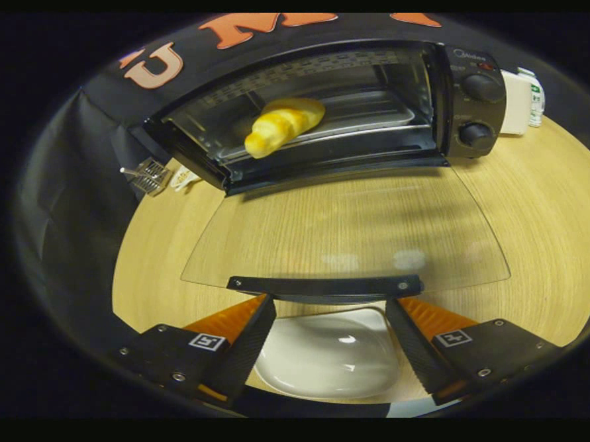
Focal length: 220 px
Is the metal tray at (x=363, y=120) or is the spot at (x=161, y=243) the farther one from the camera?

The spot at (x=161, y=243).

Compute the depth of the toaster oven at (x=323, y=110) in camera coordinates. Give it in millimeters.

221 mm.

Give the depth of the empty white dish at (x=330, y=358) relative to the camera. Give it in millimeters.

160 mm.

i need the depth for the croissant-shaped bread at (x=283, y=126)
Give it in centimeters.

19.5 cm.

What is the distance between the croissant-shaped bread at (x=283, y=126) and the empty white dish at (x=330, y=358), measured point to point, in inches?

10.1 in.

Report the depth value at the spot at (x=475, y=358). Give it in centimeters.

4.3 cm.

